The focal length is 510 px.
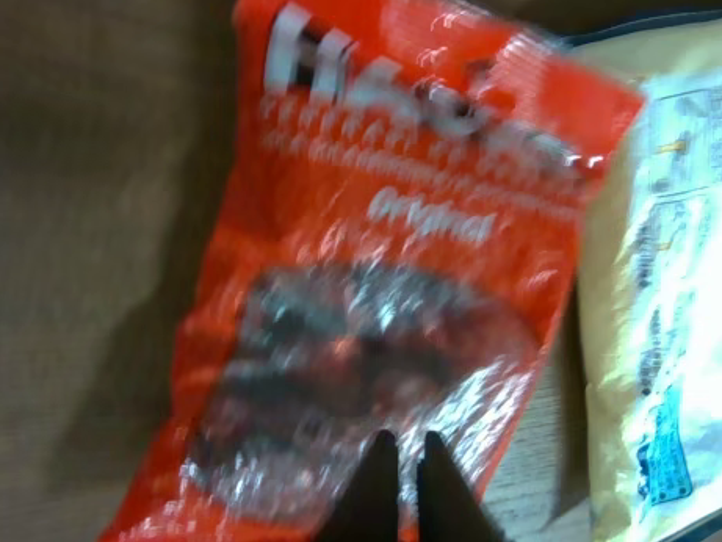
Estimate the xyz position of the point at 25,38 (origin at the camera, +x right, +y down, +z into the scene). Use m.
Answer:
(-0.073, -0.051, 0.118)

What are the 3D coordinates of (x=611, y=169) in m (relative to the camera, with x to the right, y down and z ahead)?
(0.082, -0.033, 0.159)

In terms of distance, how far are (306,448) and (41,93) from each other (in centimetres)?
10.3

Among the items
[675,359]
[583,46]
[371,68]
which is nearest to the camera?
[371,68]

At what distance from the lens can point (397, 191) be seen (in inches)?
4.72

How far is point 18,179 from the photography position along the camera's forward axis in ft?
0.403

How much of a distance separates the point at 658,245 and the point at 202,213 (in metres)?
0.148

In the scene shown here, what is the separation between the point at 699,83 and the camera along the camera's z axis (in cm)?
15.7

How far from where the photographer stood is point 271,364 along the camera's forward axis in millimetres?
123

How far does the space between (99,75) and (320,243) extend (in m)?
0.065

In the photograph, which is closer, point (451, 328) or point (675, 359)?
point (451, 328)

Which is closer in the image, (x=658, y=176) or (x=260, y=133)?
(x=260, y=133)

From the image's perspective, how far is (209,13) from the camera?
12.9 centimetres

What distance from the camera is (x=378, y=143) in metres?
0.117

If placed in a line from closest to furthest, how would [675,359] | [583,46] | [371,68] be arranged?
[371,68]
[583,46]
[675,359]

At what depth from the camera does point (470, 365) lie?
0.131m

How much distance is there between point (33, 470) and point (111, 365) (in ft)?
0.107

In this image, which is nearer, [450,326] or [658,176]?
[450,326]

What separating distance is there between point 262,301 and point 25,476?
0.259ft

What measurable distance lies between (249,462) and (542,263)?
0.291 feet

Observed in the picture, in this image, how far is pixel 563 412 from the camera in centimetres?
20.5

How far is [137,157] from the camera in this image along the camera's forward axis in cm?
13.0

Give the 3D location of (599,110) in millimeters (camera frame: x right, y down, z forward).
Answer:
(64, -43, 131)
